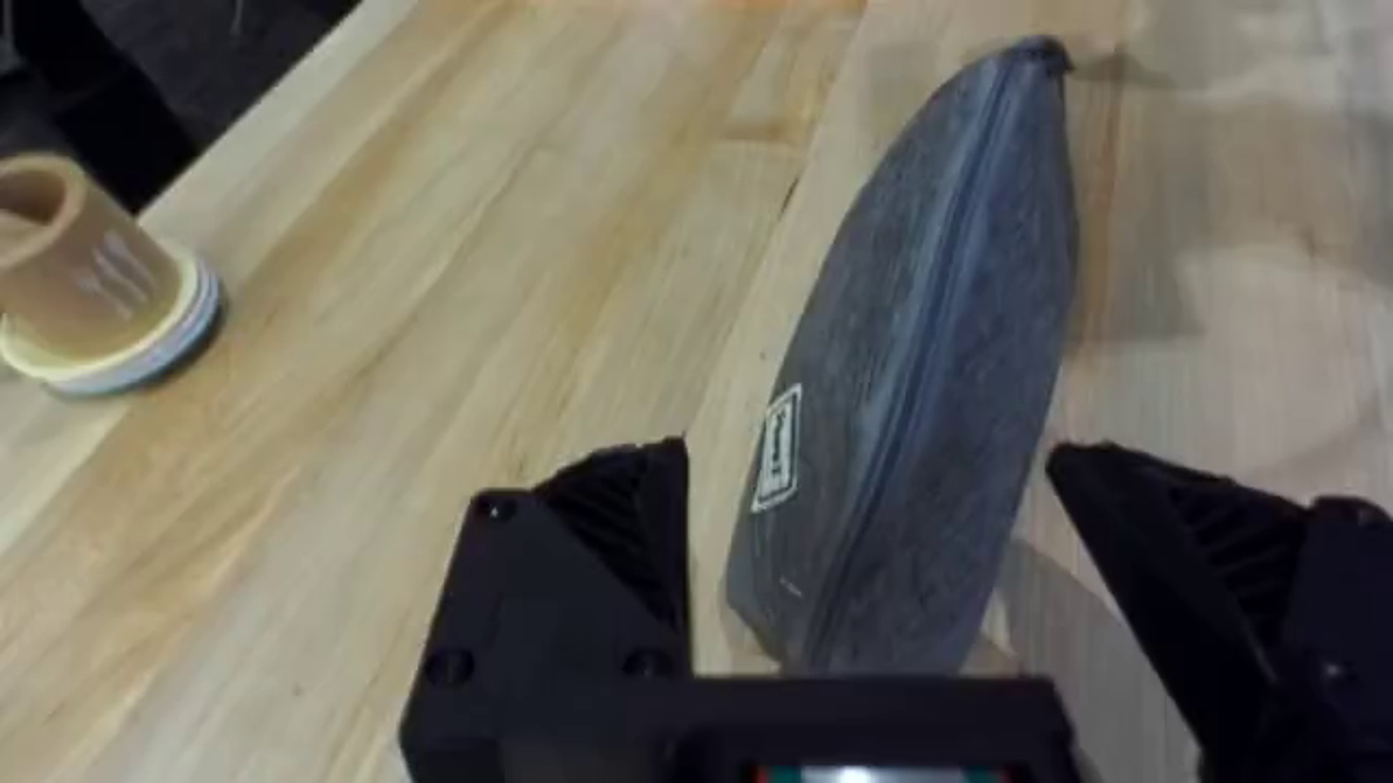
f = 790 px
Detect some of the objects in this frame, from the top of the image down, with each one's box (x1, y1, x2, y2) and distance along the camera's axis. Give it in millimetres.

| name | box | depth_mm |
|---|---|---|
| dark gray pencil case | [727, 39, 1077, 672] | 185 |
| brown cup | [0, 154, 181, 361] | 299 |

